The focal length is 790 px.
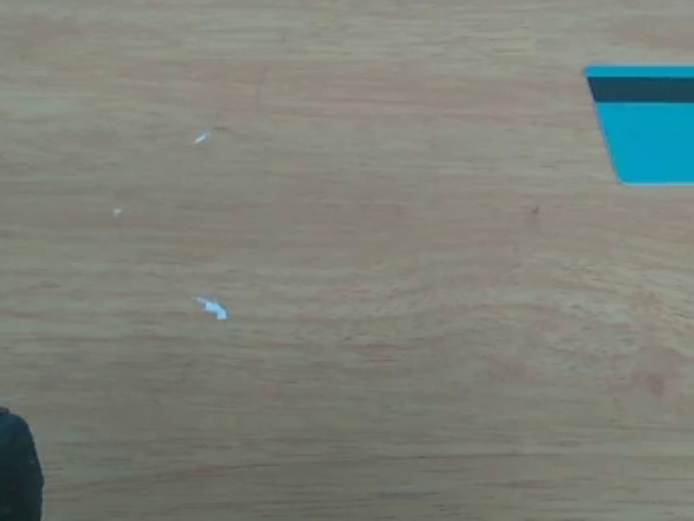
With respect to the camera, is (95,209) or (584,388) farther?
(95,209)

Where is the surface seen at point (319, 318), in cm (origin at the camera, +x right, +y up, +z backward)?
(-0.7, -1.4, -20.6)

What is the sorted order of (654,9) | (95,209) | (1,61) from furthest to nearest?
(654,9) > (1,61) > (95,209)

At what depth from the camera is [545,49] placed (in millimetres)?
271

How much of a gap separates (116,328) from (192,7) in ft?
0.444

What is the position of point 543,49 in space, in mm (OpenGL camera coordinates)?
(70, 75, -271)

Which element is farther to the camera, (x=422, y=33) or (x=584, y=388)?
(x=422, y=33)

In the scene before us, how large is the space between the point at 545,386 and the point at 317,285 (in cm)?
6.4

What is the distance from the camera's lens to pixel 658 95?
0.840 feet

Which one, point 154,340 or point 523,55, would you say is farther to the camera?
point 523,55

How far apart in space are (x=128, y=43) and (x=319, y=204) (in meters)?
0.100

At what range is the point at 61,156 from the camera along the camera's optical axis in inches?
9.43

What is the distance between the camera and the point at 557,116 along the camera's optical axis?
250 mm

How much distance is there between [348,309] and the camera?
207 millimetres

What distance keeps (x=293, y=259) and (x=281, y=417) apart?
0.149ft

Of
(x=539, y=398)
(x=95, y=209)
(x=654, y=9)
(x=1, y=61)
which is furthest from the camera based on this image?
(x=654, y=9)

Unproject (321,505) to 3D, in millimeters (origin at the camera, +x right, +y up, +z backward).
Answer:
(-5, -53, -177)

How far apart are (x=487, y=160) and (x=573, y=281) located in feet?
0.160

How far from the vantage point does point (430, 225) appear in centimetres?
22.4

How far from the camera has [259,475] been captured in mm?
182

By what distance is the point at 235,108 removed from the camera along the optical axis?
25.3 centimetres

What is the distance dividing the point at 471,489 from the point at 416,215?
7.9 centimetres

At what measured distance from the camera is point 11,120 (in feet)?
0.818
